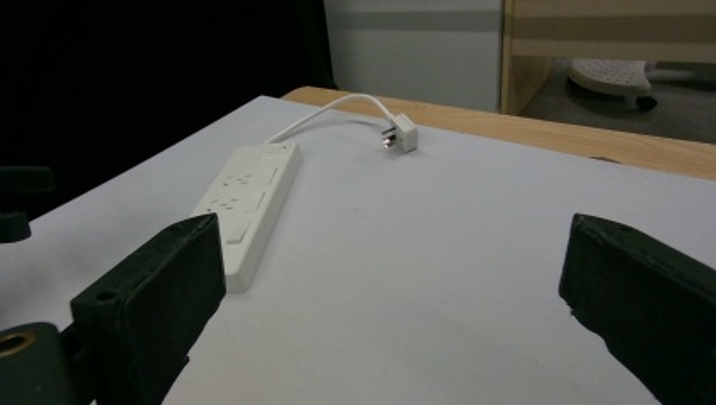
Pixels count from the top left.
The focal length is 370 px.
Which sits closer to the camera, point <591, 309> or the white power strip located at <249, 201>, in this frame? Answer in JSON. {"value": "point <591, 309>"}
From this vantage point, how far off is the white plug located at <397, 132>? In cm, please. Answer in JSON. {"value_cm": 42.5}
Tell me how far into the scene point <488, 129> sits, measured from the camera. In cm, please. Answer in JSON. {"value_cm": 47.5}
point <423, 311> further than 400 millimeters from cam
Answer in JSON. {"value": false}
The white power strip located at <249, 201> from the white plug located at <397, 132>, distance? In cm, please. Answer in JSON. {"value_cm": 18.3}
